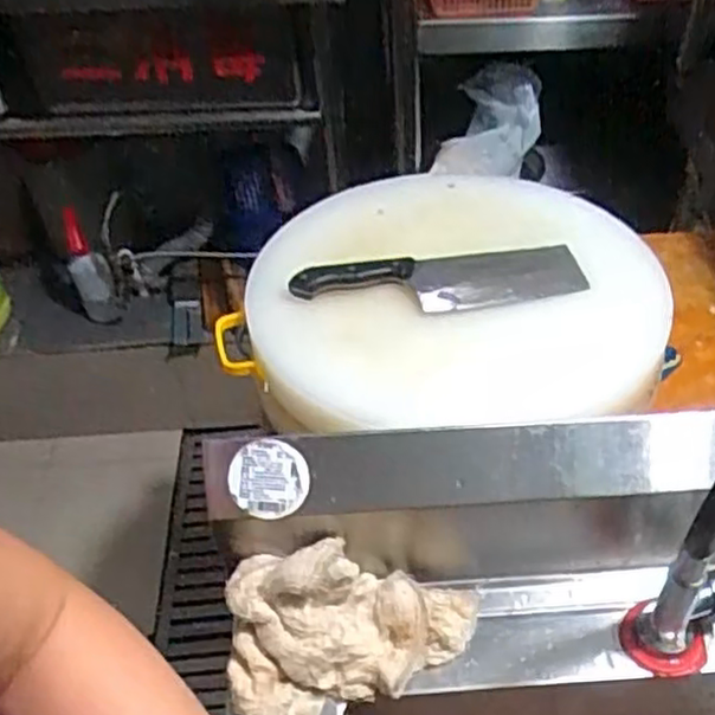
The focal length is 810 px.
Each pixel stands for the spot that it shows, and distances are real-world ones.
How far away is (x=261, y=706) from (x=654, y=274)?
1.712 feet

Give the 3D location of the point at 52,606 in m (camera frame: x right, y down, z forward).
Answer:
(-0.129, 0.107, 0.350)

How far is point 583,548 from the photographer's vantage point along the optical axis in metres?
0.54

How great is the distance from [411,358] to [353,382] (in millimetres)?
61

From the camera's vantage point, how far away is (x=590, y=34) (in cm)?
110.0

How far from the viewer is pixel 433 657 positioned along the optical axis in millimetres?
508

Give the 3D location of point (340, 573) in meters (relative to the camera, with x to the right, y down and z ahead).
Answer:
(-0.011, 0.135, 0.497)

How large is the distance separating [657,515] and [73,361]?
4.127 feet

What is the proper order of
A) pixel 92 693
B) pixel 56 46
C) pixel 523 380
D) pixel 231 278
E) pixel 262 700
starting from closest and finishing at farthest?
pixel 92 693 < pixel 262 700 < pixel 523 380 < pixel 56 46 < pixel 231 278

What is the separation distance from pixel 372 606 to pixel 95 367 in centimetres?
115.9

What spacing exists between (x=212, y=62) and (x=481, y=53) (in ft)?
1.15

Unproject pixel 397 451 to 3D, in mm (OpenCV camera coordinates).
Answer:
(24, 58, 491)

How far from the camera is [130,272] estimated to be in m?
1.50

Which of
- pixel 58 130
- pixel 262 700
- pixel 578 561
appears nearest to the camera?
pixel 262 700

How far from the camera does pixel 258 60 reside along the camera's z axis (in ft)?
3.68

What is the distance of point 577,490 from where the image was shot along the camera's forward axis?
19.30 inches

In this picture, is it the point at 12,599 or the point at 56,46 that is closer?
the point at 12,599

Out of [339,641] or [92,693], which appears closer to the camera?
[92,693]

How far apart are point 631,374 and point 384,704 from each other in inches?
15.18

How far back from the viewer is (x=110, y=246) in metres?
1.47

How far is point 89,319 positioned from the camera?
155.4 centimetres

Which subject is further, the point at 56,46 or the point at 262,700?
the point at 56,46

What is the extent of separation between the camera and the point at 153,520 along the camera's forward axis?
161.1 cm
